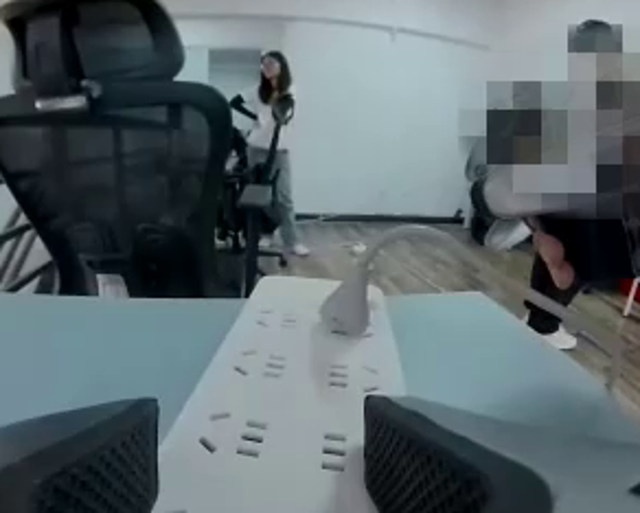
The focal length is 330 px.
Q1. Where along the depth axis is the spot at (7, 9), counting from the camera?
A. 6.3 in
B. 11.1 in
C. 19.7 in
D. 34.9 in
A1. B.

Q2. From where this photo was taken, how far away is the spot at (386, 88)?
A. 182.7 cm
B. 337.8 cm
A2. B.

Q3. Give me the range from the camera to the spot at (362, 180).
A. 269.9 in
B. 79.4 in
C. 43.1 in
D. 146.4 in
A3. D.

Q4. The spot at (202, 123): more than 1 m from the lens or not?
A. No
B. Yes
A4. A.

